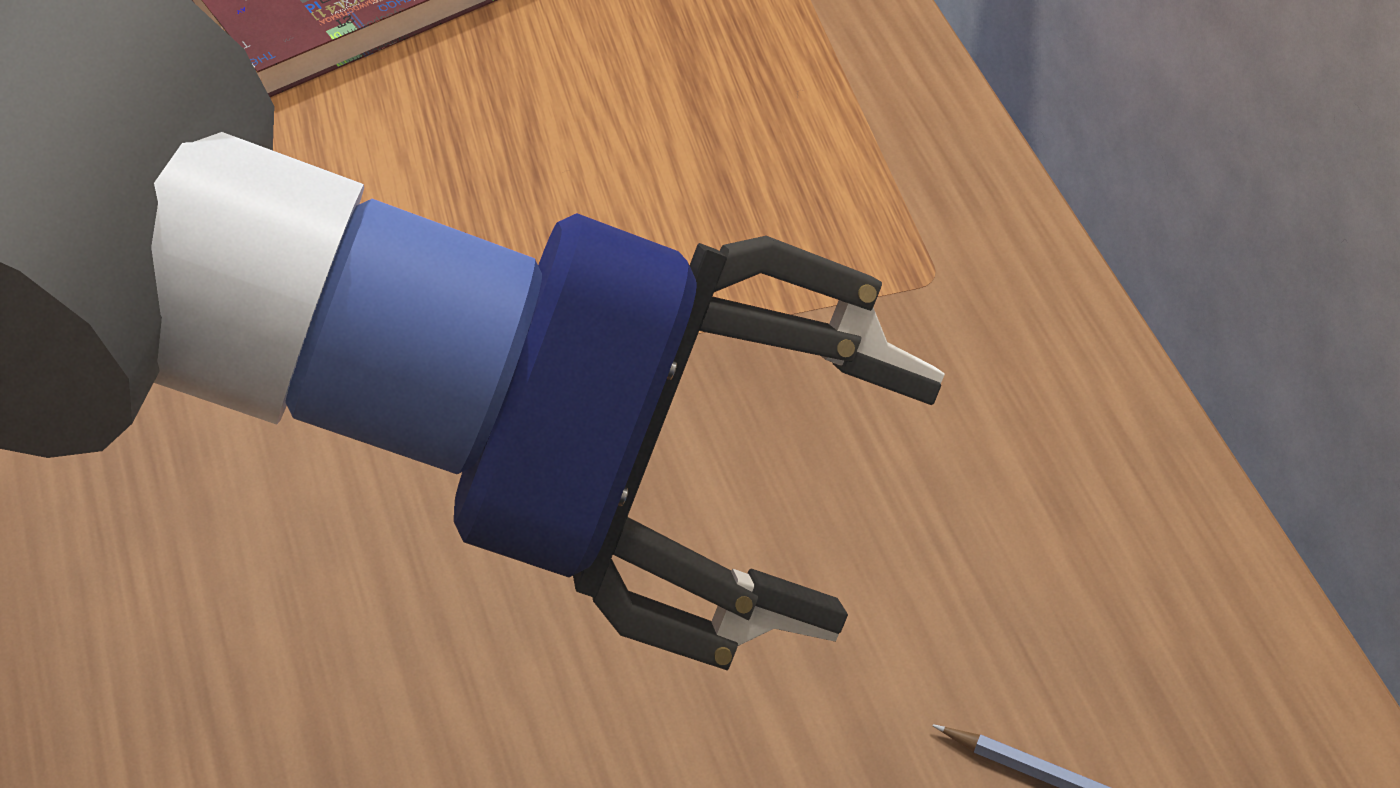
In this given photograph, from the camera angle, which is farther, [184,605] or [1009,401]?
[1009,401]

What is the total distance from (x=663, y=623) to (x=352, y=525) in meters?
0.223

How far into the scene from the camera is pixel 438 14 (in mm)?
817

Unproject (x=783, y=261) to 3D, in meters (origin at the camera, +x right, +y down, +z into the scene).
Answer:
(0.021, -0.034, 0.450)

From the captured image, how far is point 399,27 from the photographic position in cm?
80.8

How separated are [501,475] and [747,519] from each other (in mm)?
236

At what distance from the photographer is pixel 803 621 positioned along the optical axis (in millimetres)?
470

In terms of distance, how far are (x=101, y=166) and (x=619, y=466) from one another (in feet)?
0.454

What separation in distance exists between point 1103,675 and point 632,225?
26.9 cm

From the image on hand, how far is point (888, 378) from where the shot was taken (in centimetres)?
46.0

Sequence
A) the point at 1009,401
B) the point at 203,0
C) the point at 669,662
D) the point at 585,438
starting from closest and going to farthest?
the point at 585,438
the point at 669,662
the point at 1009,401
the point at 203,0

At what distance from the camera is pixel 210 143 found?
0.424 meters

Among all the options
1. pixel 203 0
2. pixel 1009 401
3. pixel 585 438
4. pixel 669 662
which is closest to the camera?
pixel 585 438

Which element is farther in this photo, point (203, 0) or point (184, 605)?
point (203, 0)

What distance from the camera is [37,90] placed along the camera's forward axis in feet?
1.312

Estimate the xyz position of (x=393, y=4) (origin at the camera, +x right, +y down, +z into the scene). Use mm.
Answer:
(-138, -175, 802)

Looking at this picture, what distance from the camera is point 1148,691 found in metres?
0.615

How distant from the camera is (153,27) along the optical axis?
1.384ft

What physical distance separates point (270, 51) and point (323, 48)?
23mm

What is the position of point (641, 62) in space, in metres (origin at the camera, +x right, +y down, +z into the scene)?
(-0.026, -0.150, 0.805)

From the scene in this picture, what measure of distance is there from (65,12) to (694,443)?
12.56 inches

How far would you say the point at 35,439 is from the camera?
1.417 ft

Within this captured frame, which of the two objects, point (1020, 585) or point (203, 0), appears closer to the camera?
point (1020, 585)
